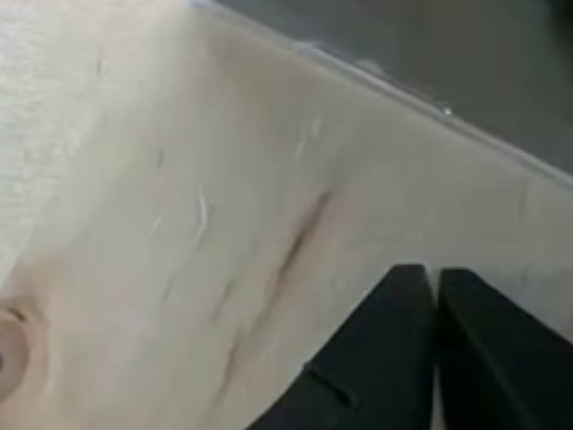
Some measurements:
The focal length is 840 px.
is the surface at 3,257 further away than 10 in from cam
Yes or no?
no
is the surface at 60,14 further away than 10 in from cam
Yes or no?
no
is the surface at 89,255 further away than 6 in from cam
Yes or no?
no
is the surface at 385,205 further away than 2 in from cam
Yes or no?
yes
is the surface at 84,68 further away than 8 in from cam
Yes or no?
no
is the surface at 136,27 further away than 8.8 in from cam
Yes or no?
no
